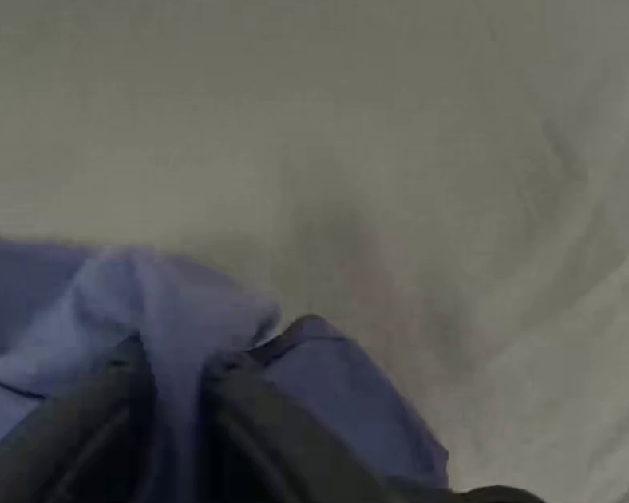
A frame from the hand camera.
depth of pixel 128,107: 342 millimetres
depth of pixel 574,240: 244 millimetres
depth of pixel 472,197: 266 millimetres
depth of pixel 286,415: 79 millimetres
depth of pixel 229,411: 79 millimetres
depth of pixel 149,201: 288 millimetres
